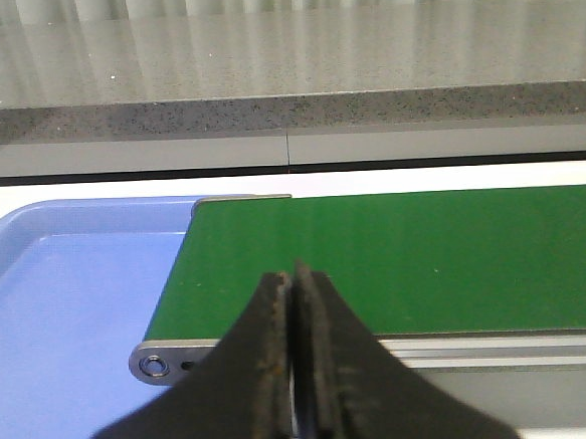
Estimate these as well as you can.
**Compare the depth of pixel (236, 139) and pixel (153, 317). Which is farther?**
Pixel (236, 139)

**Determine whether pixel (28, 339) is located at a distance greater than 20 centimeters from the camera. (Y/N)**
Y

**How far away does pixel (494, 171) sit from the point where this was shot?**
About 53.5 centimeters

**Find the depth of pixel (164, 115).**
About 54.8 centimeters

